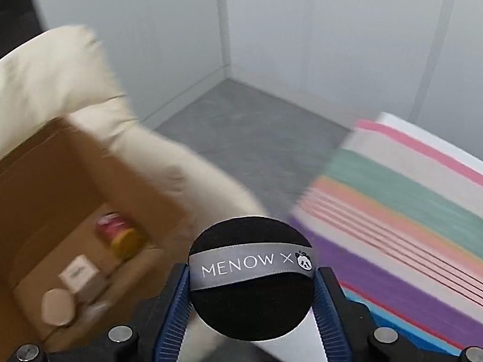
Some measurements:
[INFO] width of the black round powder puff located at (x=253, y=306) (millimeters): 47
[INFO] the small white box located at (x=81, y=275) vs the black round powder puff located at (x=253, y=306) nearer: black round powder puff
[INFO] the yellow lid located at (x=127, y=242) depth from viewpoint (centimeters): 47
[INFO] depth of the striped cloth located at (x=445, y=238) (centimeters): 45
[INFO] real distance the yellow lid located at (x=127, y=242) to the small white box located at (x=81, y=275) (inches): 4
